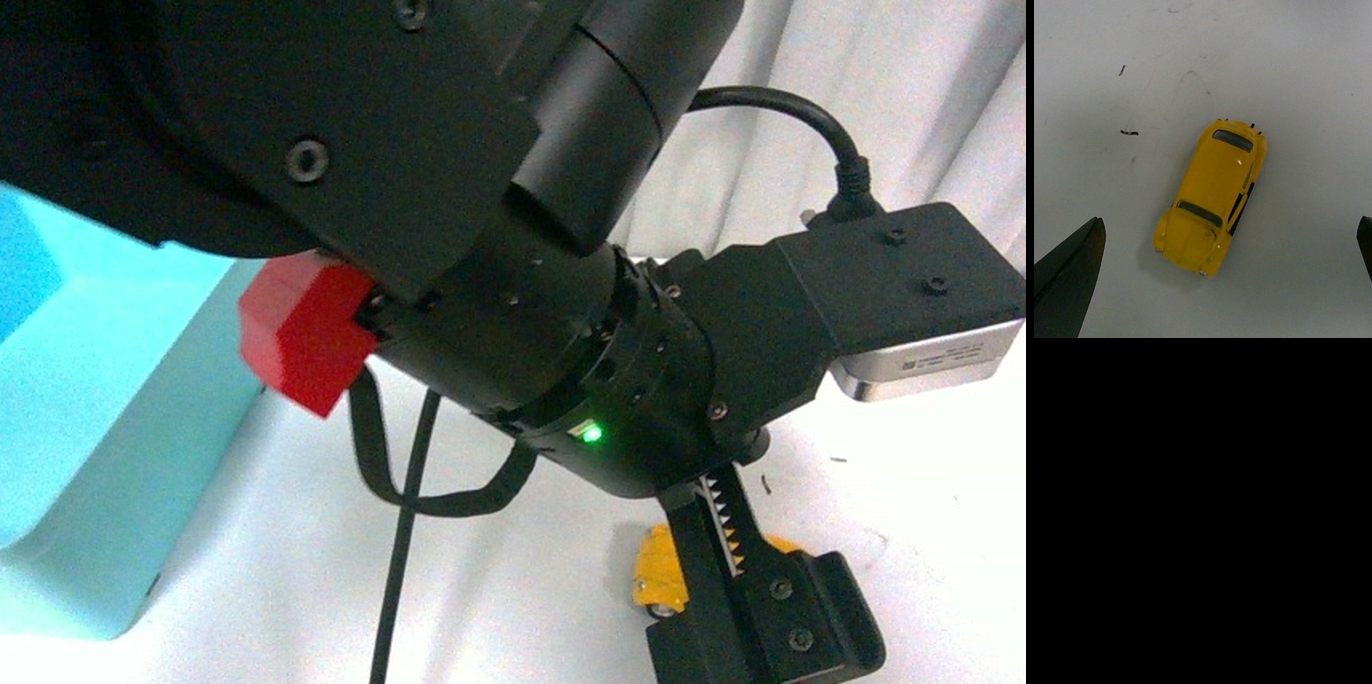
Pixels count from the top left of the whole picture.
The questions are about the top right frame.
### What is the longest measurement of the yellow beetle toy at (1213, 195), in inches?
~3.7 inches

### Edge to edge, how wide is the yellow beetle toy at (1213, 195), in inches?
~1.6 inches

